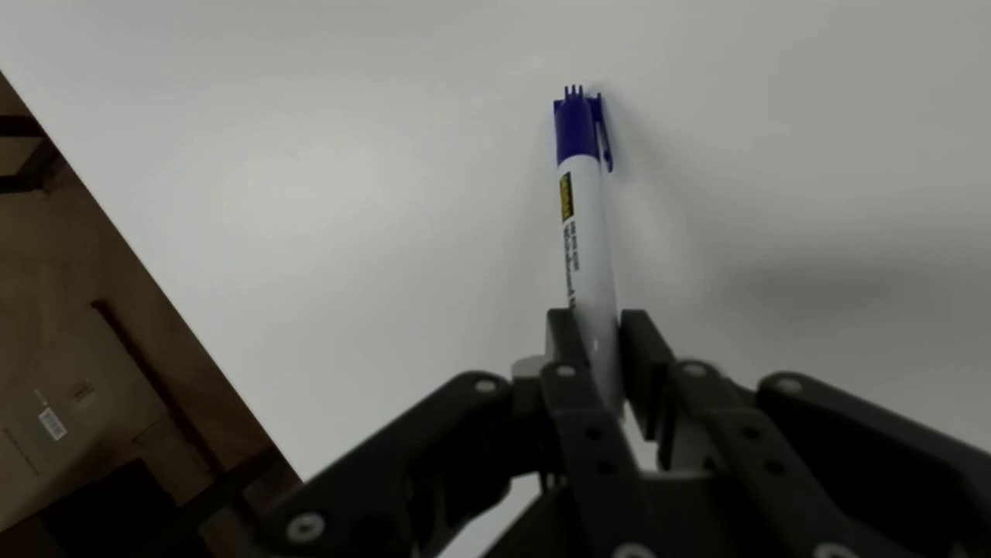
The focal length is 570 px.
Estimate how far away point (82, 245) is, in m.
1.285
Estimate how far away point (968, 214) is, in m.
0.199
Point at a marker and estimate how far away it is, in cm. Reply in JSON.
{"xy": [579, 122], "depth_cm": 20.6}
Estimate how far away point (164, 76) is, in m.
0.280
